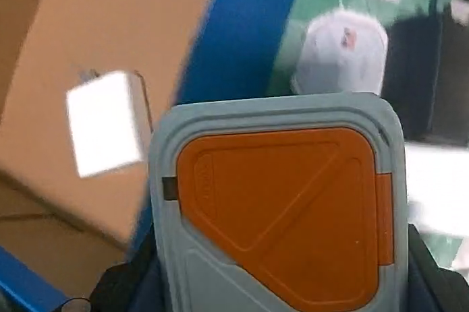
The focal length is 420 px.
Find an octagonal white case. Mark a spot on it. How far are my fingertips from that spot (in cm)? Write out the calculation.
Where the fingertips would meet: at (287, 241), depth ≈ 12.9 cm
Octagonal white case: at (342, 50), depth ≈ 23.3 cm
Ahead = object depth − fingertip depth = 23.3 − 12.9 = 10.4 cm
Right of the fingertips ≈ 3.2 cm
Down from the fingertips ≈ -7.9 cm
Total distance = √(ahead² + right² + down²) = √(10.4² + 3.2² + (-7.9)²) = 13.4 cm
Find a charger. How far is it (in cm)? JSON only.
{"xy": [106, 125], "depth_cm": 24.3}
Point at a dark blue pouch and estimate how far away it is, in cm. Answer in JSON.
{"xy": [433, 71], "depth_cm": 19.8}
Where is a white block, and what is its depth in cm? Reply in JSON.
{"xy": [450, 192], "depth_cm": 20.5}
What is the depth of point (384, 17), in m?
0.24
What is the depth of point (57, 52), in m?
0.29
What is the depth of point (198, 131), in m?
0.10
